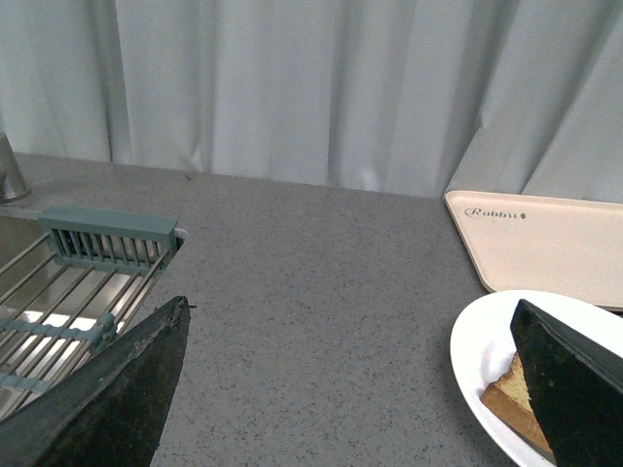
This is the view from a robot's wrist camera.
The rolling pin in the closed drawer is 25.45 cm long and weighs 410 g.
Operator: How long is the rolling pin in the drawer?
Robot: 25.45 cm
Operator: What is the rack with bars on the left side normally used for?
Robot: It is normally used for holding dishes while they drain and dry.
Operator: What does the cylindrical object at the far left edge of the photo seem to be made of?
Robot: It seems to be made of shiny metal.
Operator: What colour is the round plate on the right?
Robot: White
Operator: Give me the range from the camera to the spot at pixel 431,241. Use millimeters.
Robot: About 562 mm.
